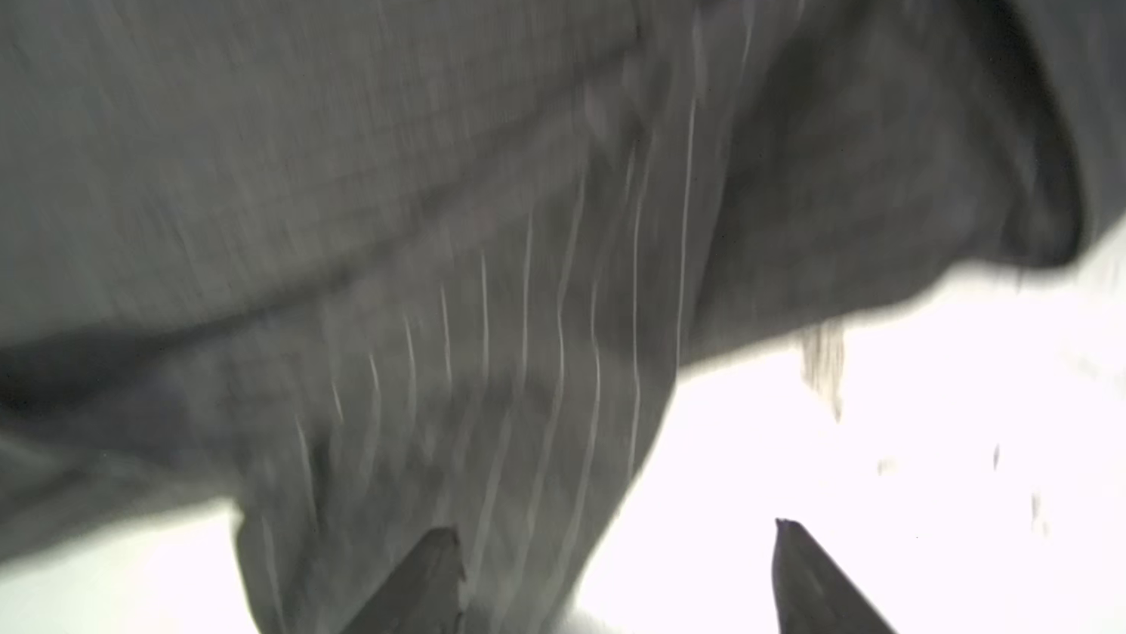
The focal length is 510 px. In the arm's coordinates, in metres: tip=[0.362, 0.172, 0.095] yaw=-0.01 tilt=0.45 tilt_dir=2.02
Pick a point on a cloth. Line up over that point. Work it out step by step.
Cloth: pixel (394, 130)
Spot straight below the gripper: (652, 411)
Error right in the image ≈ -0.090 m
Error up in the image ≈ 0.087 m
Image right, in the arm's axes = (cos(yaw), sin(yaw)) = (cos(-0.01), sin(-0.01)) = (1.000, -0.010)
Image up, in the arm's axes = (-sin(yaw), cos(yaw)) = (0.010, 1.000)
Move = error right × image right + error up × image up = -0.090 × (1.000, -0.010) + 0.087 × (0.010, 1.000) = (-0.089, 0.088) m
New position = tip + move = (0.362, 0.172) + (-0.089, 0.088) = (0.273, 0.260) m
Length of the move = √((-0.089)² + 0.088²) = 0.125 m
Lined up to begin with (within 0.02 m)? 0.125 ≥ 0.02, so no
